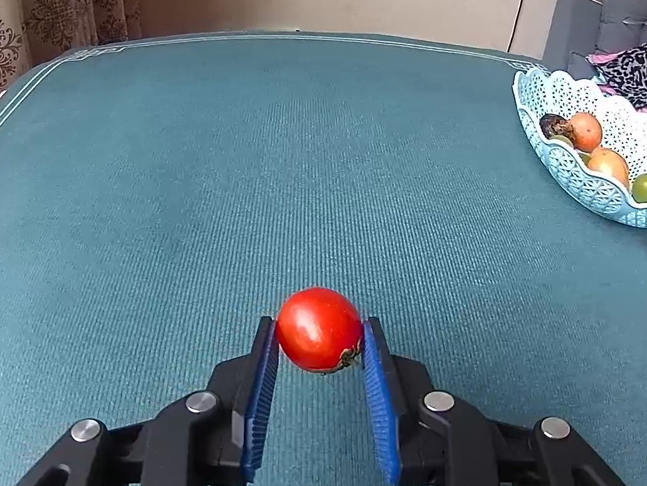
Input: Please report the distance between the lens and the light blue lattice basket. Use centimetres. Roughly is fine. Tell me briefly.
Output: Roughly 30cm.
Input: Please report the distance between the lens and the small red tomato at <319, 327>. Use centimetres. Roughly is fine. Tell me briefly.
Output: Roughly 11cm.
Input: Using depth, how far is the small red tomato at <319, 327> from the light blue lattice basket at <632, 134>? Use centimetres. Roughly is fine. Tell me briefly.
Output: approx 41cm
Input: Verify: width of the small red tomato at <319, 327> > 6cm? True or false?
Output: False.
